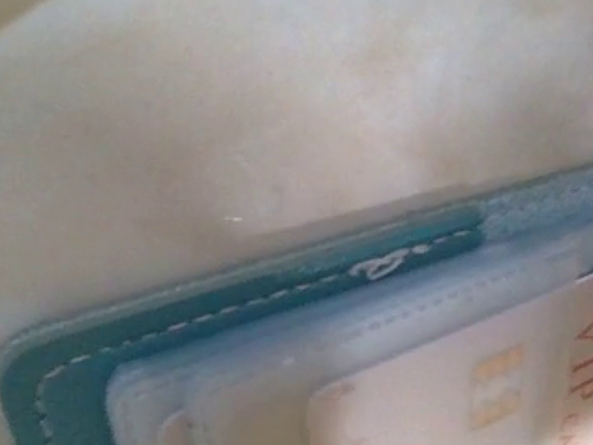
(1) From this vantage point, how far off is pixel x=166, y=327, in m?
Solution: The camera is 0.077 metres from pixel x=166, y=327.
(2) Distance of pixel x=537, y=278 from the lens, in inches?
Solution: About 3.7 inches.
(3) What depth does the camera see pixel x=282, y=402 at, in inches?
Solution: It's 3.1 inches away.
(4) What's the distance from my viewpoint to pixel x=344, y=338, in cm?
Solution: I'd estimate 8.1 centimetres.
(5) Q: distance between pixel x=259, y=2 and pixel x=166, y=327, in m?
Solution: 0.033 metres or so.
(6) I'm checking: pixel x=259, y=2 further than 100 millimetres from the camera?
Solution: no
